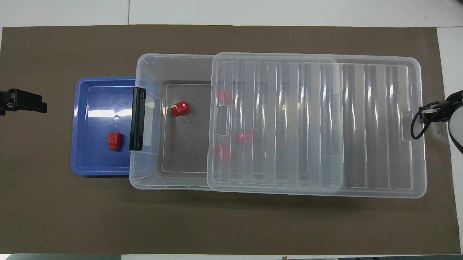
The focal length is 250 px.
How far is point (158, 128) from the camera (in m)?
0.851
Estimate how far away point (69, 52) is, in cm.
88.8
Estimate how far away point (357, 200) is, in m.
0.834
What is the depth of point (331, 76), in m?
0.701
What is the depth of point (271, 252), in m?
0.813
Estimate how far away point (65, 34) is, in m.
0.896
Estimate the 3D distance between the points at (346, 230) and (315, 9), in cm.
78.6
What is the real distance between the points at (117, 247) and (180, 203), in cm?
24.3
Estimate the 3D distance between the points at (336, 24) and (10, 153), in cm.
123.1
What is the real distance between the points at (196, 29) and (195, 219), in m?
0.664
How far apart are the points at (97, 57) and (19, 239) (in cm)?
65.8
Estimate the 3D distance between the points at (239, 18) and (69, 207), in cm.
87.7
